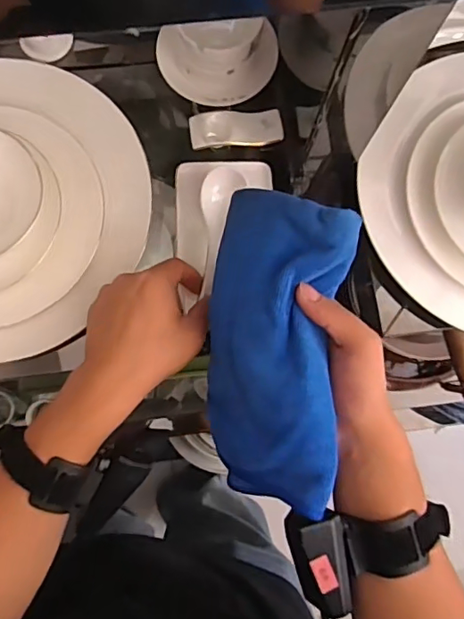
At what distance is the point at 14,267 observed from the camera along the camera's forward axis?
16.70 inches

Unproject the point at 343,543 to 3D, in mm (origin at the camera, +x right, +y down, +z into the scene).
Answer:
(73, 151, 366)

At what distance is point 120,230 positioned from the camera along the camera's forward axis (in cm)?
44.9

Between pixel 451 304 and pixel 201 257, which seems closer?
pixel 201 257

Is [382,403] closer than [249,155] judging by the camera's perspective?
Yes

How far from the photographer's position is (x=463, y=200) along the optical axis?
43.9cm

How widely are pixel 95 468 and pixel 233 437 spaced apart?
105mm

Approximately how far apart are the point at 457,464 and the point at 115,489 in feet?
4.562

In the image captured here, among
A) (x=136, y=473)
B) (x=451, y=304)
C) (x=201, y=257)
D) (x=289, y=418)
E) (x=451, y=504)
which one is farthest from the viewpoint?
(x=451, y=504)

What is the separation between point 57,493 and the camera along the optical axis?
0.364 meters

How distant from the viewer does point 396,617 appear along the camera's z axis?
37.4cm

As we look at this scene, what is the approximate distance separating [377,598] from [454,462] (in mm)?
1313

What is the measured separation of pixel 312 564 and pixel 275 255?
20.1cm

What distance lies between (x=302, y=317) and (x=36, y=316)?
0.221m

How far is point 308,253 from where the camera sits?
13.43 inches

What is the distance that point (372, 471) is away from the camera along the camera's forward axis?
1.200 ft

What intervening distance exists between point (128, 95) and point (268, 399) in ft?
1.164

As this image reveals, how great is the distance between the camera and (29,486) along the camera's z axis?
0.362m

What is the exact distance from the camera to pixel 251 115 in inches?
18.70

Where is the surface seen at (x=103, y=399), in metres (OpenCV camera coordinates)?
(-0.090, 0.062, 0.370)

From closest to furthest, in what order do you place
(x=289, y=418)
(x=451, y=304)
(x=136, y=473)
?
1. (x=289, y=418)
2. (x=136, y=473)
3. (x=451, y=304)

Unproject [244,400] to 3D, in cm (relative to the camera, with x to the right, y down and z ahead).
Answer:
(0.8, 5.9, 35.6)

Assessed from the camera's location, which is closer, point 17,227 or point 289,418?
point 289,418
